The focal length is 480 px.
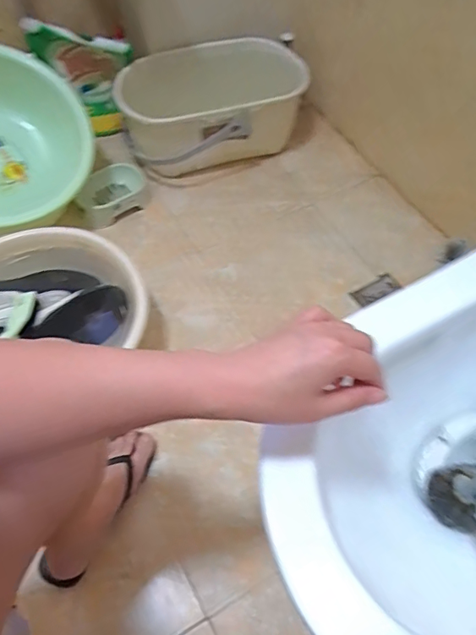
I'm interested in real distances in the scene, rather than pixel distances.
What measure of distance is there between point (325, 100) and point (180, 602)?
1077mm

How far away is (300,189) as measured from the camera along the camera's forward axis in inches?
42.56

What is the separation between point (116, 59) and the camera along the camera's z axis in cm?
101.0

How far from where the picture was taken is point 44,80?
952 millimetres

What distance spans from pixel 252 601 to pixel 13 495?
1.495 ft

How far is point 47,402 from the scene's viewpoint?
0.305 m

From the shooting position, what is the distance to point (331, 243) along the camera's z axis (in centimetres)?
101.2

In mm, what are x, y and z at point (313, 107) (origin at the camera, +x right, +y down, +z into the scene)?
(184, -513, 1171)

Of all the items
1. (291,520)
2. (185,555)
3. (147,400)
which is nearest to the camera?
(147,400)

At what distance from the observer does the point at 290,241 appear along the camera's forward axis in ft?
3.345

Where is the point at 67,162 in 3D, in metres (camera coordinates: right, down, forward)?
(-0.373, -0.338, 1.039)

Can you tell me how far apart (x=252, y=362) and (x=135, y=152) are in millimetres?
823

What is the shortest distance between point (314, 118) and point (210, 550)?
0.973 meters

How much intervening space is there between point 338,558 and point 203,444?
447 mm

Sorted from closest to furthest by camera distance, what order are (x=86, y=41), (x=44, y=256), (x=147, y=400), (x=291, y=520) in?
(x=147, y=400) < (x=291, y=520) < (x=44, y=256) < (x=86, y=41)

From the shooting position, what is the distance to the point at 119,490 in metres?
0.722

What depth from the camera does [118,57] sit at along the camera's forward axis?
39.67 inches

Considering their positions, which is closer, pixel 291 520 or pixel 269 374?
pixel 269 374

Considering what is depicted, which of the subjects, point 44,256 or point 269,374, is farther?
point 44,256

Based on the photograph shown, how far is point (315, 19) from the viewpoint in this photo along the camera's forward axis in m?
1.164

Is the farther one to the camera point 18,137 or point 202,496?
point 18,137

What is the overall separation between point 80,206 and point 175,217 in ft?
0.675

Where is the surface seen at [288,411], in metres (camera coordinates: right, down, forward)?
(0.035, 0.066, 0.334)
